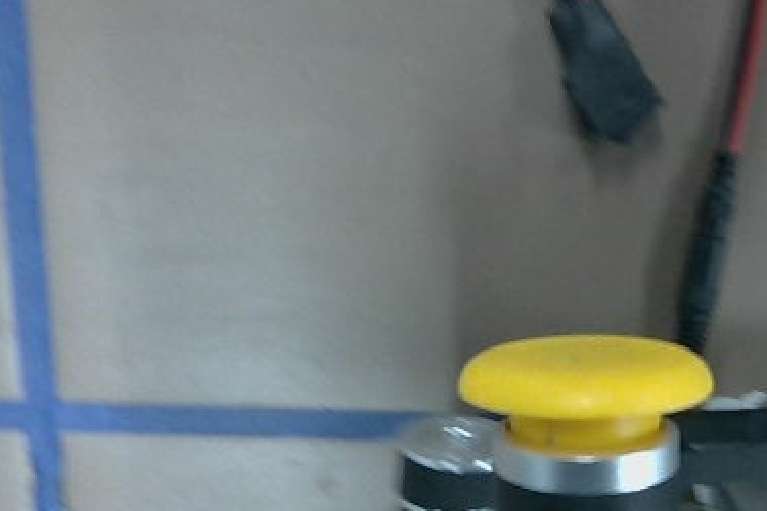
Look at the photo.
the yellow-capped button depth value	15 cm
the yellow-capped button overall length	4 cm
